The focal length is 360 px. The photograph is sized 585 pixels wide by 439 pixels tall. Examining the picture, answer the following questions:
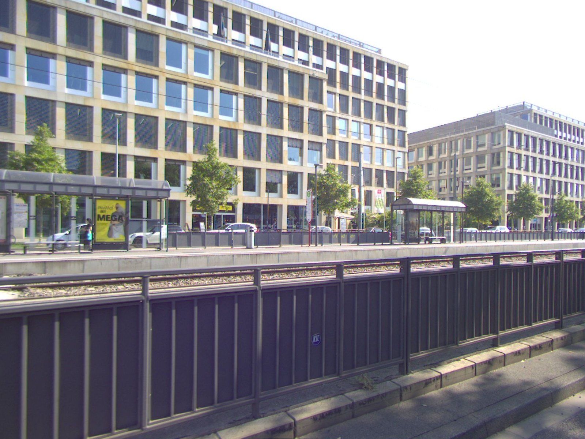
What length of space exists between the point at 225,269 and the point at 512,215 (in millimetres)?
58819

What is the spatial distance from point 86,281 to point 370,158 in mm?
58481

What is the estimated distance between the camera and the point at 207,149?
29.5 m

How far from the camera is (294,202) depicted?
138 ft

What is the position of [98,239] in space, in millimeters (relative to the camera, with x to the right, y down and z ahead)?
(-8178, 797, 14973)

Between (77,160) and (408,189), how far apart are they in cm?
3460

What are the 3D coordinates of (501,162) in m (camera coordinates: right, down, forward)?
(37.72, -9.91, 66.05)

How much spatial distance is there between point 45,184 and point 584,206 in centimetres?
8701

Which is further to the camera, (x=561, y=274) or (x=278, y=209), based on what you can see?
(x=278, y=209)

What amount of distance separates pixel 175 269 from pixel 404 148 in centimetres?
6287

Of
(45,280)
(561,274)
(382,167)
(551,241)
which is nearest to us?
(561,274)

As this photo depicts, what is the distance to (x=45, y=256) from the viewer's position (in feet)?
34.6

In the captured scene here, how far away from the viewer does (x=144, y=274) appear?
32.1ft

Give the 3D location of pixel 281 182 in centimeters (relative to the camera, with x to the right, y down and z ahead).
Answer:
(-129, -410, 4090)

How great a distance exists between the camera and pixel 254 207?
47.3 meters

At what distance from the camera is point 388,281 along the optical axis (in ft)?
23.2

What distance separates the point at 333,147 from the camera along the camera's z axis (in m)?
58.7

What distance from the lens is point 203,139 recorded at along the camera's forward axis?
36.0 meters

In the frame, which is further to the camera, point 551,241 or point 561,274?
point 551,241

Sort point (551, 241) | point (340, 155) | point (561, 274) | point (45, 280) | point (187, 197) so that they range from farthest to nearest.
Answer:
point (340, 155) > point (187, 197) > point (551, 241) > point (45, 280) > point (561, 274)

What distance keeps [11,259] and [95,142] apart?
23668mm

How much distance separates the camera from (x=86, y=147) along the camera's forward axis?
100 feet

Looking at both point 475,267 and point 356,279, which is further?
point 475,267
